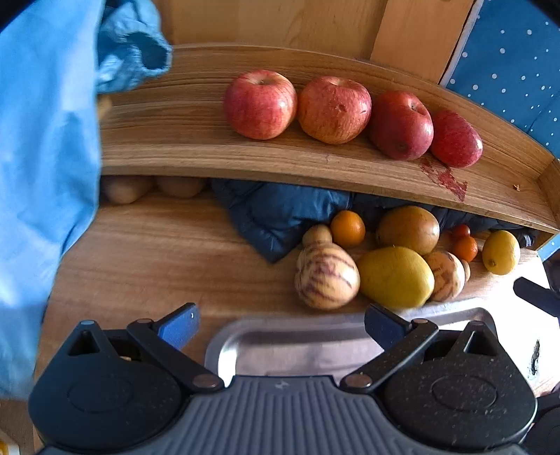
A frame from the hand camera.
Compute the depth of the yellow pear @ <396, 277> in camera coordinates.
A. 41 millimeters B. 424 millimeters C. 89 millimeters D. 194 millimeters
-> D.
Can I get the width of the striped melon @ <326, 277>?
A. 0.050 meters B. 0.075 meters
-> A.
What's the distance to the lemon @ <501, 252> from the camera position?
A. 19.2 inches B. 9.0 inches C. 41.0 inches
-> B.
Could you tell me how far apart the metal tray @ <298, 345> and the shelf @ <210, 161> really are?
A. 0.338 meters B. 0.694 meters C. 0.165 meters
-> C.
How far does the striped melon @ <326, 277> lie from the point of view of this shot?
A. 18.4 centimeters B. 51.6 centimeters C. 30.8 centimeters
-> A.
